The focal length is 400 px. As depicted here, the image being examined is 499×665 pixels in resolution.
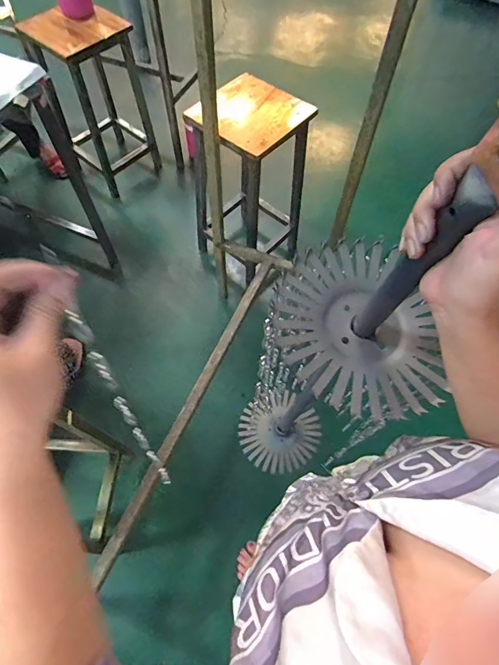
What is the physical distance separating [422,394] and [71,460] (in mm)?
1144

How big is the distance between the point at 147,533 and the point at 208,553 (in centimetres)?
19.5

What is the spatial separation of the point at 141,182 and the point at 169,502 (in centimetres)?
158.3

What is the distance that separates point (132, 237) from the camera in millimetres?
1790

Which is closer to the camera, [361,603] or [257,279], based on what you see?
[361,603]

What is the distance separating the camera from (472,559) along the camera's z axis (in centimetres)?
22.6

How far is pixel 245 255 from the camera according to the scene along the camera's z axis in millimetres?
1346

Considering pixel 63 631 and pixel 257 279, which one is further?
pixel 257 279

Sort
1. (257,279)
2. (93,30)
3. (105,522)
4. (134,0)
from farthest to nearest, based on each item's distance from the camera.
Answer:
(134,0) > (93,30) > (257,279) > (105,522)

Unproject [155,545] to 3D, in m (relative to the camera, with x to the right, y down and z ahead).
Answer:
(-0.280, 0.638, 1.185)

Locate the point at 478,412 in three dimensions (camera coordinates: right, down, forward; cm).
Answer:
(19.4, 6.8, 33.5)

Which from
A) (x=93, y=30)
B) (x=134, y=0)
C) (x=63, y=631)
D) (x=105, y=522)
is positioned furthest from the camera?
(x=134, y=0)

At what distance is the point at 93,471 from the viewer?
1238mm

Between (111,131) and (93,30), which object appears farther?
(111,131)

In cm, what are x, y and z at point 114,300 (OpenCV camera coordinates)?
(-56.9, -13.5, 167.5)

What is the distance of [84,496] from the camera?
1.215 m

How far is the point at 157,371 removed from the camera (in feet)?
5.532

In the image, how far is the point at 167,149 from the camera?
1.993 m

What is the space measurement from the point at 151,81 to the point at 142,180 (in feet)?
1.489

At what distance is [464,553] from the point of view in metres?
0.231

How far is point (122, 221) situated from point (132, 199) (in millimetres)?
241

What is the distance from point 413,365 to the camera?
15.98 inches
